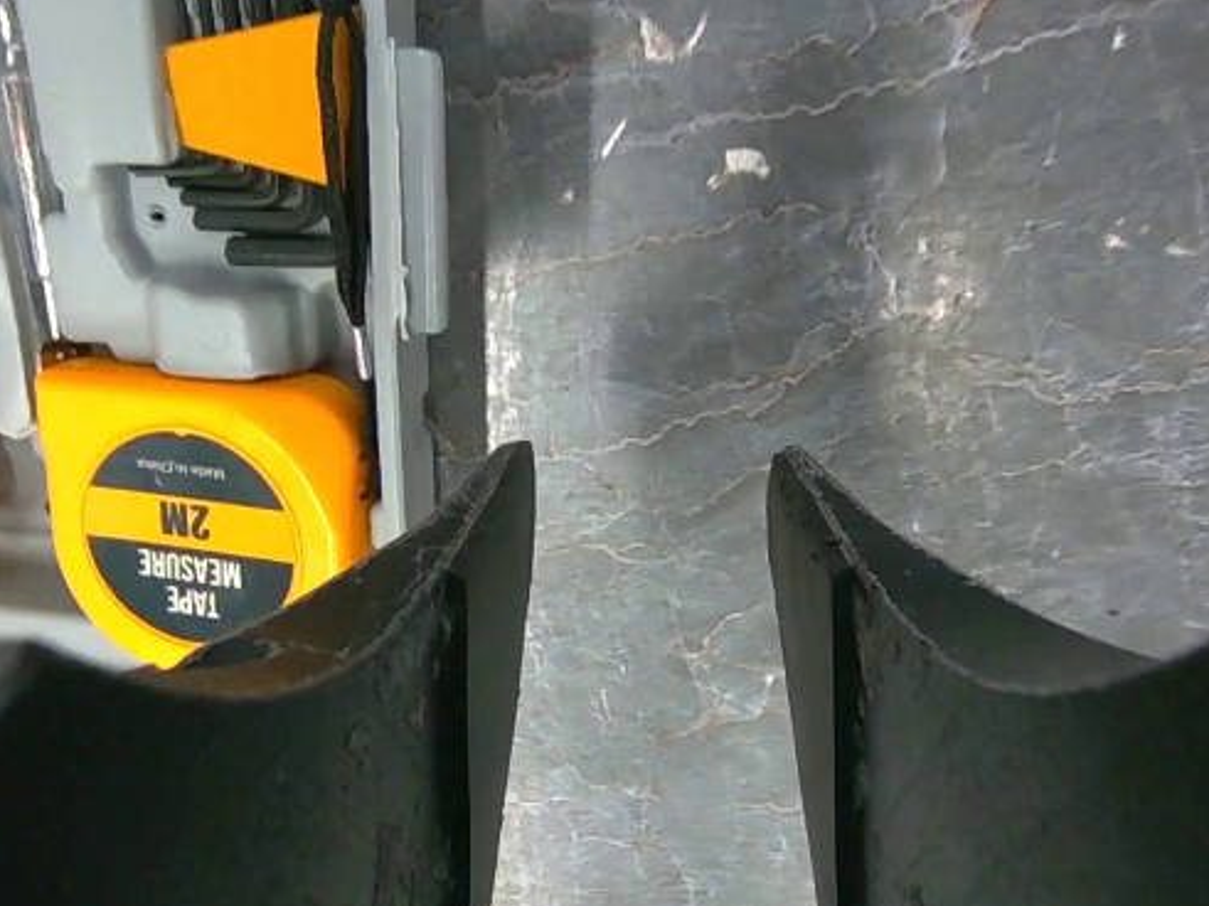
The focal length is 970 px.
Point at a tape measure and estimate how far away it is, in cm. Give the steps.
Position in the image: (193, 530)
Opposite edges: (51, 514), (366, 504)
Size in the image = sqrt((366 - 51)^2 + (514 - 504)^2) = 315 px
Real size: about 5.8 cm
Distance = focal length * real size / size in the image = 970 * 5.8 / 315 = 17.9 cm
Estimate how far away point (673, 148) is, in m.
0.168
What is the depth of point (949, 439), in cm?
17.6
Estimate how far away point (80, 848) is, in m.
0.036
